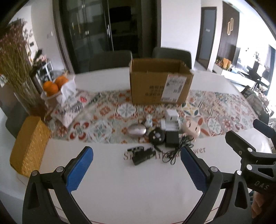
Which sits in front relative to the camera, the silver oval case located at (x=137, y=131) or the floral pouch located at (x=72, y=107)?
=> silver oval case
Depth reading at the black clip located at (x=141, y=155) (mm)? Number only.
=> 286
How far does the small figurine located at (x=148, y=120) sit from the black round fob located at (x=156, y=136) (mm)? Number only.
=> 65
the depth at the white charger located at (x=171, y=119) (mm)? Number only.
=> 367
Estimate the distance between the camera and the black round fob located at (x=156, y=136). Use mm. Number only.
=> 320
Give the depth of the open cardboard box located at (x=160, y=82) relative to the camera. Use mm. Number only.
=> 357
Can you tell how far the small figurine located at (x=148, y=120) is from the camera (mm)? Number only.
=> 362
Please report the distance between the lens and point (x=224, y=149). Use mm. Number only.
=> 288
